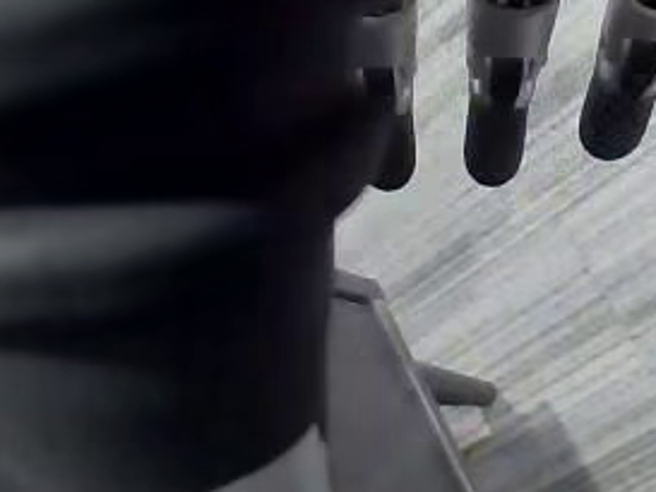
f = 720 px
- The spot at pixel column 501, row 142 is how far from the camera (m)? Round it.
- Looks like 0.19 meters.
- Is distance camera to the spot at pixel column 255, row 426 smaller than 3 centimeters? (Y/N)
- N
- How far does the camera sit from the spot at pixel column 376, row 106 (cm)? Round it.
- About 7 centimeters.
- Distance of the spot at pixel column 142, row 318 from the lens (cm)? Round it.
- About 6 centimeters from the camera.
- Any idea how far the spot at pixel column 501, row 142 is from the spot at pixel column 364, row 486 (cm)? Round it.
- Just about 20 centimeters.
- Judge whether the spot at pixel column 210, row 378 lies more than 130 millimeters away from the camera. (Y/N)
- N
